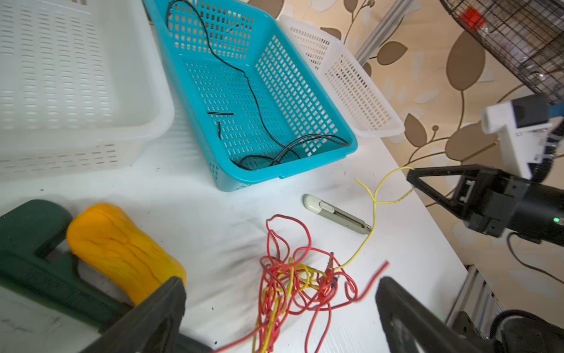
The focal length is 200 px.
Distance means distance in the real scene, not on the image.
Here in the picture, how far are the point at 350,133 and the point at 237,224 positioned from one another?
0.238 m

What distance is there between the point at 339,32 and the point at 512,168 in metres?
0.589

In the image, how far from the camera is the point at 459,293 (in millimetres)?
467

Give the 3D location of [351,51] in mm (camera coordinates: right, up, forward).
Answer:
(255, 426, 720)

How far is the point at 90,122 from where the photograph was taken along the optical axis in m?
0.244

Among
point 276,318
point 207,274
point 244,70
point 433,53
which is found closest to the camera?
point 276,318

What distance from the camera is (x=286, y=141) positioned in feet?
1.358

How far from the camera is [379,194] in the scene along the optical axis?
0.500 m

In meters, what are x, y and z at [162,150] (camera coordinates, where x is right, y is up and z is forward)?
(-0.168, 0.033, 0.276)

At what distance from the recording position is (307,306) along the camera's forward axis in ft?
0.820

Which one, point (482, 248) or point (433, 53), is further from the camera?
point (433, 53)

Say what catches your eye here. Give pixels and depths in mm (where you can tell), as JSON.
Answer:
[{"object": "blue basket", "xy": [273, 173], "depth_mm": 215}, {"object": "cables", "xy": [323, 281]}]

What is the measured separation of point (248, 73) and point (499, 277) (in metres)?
0.830

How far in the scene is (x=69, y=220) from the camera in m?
0.182

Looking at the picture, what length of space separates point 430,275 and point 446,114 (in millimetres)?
436

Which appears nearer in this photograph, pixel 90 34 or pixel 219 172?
pixel 219 172

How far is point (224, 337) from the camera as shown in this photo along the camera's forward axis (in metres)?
0.211

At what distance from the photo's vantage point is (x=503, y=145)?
23.3cm
